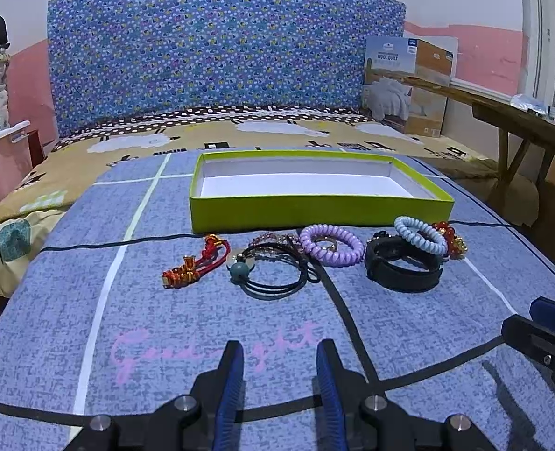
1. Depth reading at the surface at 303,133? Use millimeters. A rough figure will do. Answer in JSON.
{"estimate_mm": 1003}
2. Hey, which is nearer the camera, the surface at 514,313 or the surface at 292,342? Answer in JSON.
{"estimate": "surface at 292,342"}
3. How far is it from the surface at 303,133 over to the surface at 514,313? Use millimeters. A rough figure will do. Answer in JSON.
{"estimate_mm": 929}
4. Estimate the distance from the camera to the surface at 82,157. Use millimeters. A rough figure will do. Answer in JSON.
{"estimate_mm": 764}
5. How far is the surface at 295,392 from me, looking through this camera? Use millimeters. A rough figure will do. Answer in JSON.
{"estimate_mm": 121}
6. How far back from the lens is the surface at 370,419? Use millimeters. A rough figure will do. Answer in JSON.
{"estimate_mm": 63}
